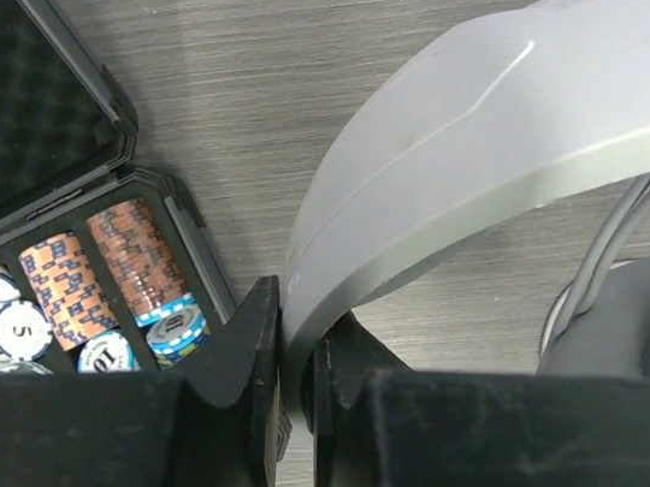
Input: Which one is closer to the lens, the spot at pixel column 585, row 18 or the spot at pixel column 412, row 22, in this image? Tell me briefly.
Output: Should be the spot at pixel column 585, row 18.
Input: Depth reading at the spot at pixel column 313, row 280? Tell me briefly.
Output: Somewhere near 3.8 in.
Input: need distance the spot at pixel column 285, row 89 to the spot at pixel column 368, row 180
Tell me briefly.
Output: The distance is about 11.5 in.
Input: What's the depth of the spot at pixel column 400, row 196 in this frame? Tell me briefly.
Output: I'd say 3.3 in.
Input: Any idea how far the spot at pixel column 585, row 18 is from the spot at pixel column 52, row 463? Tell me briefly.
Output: approx 3.4 in
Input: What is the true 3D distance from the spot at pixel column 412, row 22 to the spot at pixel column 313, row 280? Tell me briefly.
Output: ~12.3 in
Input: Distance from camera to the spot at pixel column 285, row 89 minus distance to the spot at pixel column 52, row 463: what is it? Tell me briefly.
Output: 13.2 in, approximately.
